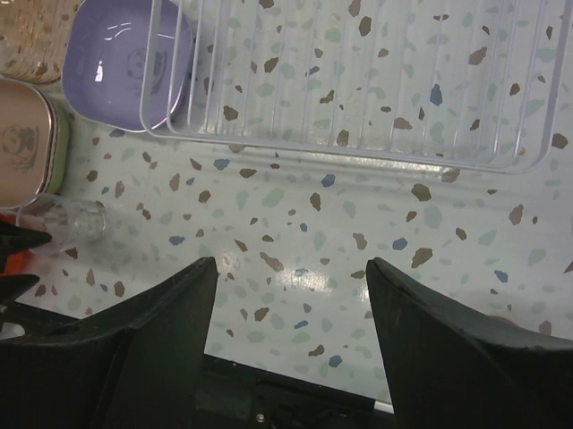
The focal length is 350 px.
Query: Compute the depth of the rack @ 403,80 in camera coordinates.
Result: 36.1 centimetres
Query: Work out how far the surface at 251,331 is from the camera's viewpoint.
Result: 39.9 centimetres
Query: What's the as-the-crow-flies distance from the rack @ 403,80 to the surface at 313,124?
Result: 10.2 centimetres
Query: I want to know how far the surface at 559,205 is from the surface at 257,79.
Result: 33.5 centimetres
